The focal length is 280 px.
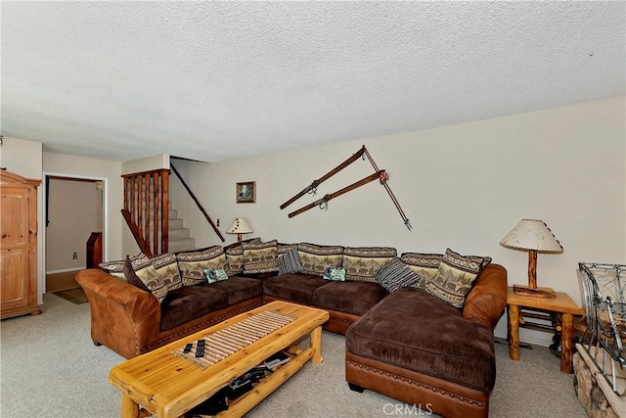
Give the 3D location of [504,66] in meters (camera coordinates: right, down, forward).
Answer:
(1.32, -0.99, 1.93)

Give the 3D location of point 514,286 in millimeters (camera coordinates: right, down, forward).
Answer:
(1974, 755, 2738)

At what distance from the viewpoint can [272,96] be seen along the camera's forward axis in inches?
95.3

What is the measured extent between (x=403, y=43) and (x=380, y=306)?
6.53 feet

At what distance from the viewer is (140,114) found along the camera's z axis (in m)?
2.83

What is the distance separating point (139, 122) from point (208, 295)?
204 cm

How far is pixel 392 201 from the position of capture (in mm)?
3652

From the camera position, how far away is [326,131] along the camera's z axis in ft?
11.5

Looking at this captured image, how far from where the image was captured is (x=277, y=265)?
13.5 ft

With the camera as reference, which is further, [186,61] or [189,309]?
[189,309]

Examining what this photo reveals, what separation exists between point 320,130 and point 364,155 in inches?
30.5

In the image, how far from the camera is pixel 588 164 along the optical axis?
8.61 feet

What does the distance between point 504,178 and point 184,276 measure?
375cm

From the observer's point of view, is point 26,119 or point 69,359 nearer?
point 69,359

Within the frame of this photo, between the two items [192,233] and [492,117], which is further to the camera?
[192,233]

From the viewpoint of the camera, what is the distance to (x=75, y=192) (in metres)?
6.34

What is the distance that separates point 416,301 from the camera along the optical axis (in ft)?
8.43

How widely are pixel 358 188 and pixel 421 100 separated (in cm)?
160

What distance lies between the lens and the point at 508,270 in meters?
3.01

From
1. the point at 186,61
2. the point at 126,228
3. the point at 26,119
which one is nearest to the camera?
the point at 186,61

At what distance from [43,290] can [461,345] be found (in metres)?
5.82

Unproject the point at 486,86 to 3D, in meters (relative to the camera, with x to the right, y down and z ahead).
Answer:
(1.40, -0.99, 2.26)

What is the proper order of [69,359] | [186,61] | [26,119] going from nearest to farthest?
[186,61]
[69,359]
[26,119]
